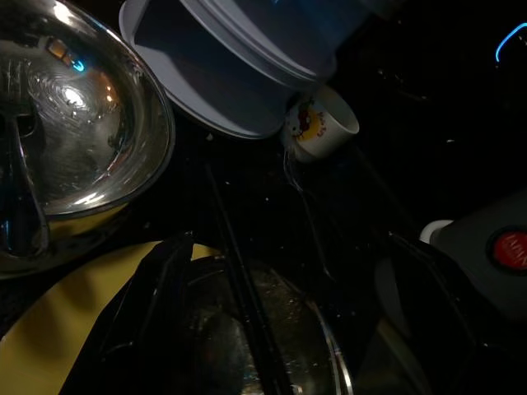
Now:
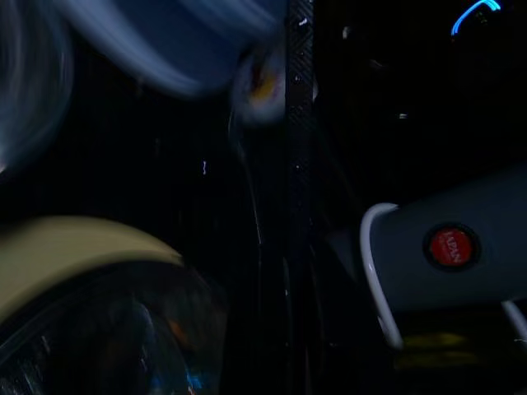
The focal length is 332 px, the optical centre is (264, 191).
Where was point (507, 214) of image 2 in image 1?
out of view
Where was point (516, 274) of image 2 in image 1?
out of view
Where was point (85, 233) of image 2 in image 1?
hidden
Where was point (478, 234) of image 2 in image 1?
out of view
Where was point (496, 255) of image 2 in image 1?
out of view
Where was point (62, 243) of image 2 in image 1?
hidden
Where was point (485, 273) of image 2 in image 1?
out of view
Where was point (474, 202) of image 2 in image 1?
out of view
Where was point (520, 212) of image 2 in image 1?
out of view
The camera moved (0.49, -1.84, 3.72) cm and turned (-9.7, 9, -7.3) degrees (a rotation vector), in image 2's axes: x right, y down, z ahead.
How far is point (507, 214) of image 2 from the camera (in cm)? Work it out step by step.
Match in image 1: out of view, so can't triangulate
Depth ~ 27.1 cm
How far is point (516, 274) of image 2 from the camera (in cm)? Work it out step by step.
Match in image 1: out of view, so can't triangulate
Depth ~ 26.7 cm
